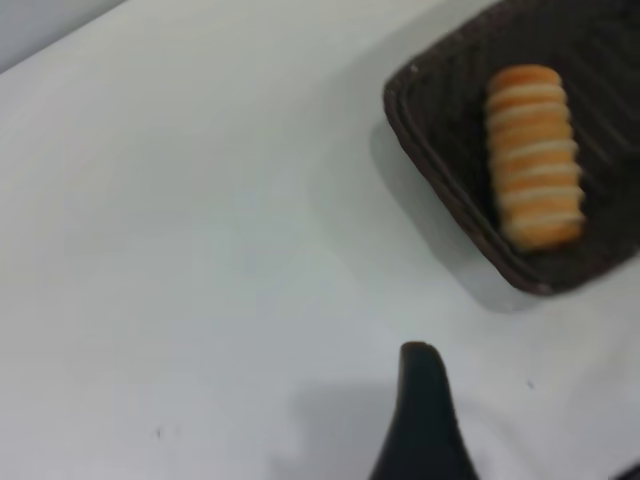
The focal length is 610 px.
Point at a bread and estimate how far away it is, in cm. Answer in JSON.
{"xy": [534, 169], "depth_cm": 46.0}
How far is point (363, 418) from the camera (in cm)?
48.8
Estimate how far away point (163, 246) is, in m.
0.531
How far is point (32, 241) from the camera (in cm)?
54.1
